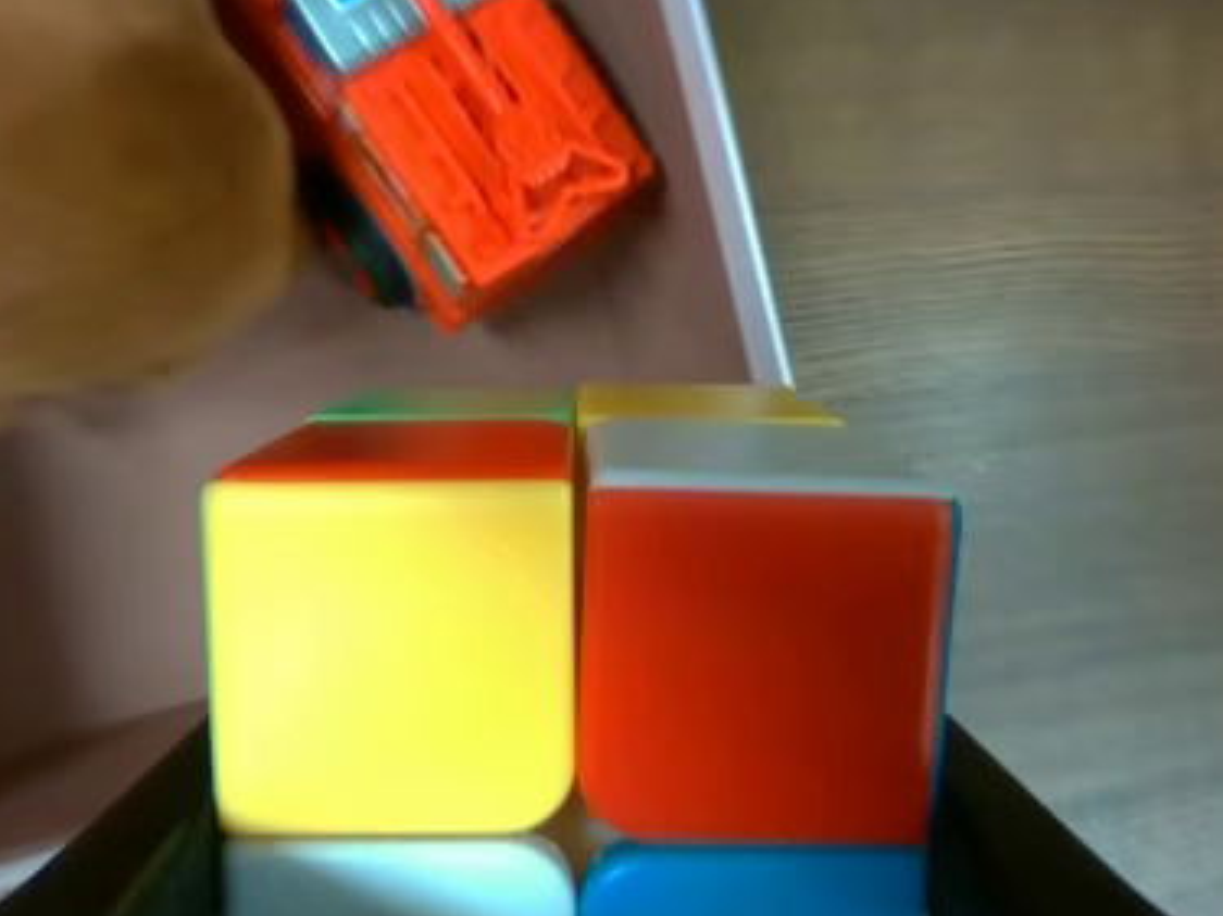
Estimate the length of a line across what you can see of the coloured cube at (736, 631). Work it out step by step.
Actual span ≈ 2.5 cm
Endpoints: (585, 627), (943, 637)
Span in the image = sqrt((943 - 585)^2 + (637 - 627)^2) = 358 px
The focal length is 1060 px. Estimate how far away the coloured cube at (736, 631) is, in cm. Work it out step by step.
Depth = focal length * actual span / span in the image = 1060 * 2.5 / 358 = 7.4 cm
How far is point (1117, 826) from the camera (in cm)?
29.8
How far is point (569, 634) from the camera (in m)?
0.073
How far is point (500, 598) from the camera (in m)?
0.073
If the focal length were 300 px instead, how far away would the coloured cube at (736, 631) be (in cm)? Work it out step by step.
Depth = focal length * actual span / span in the image = 300 * 2.5 / 358 = 2.1 cm
